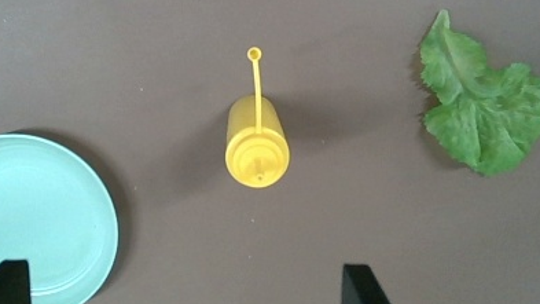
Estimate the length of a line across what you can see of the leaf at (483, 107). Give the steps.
Physical size: about 14.1 cm
Endpoints: (422, 66), (535, 142)
Size in pixels = sqrt((535 - 422)^2 + (142 - 66)^2) = 136 px
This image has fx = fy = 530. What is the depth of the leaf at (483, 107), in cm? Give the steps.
Distance from the camera = focal length * physical size / size in pixels = 530 * 14.1 / 136 = 54.9 cm
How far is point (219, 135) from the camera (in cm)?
54.0
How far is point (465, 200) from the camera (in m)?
0.55
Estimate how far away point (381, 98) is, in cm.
53.1
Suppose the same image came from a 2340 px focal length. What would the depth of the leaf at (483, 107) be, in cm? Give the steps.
Distance from the camera = focal length * physical size / size in pixels = 2340 * 14.1 / 136 = 242.6 cm
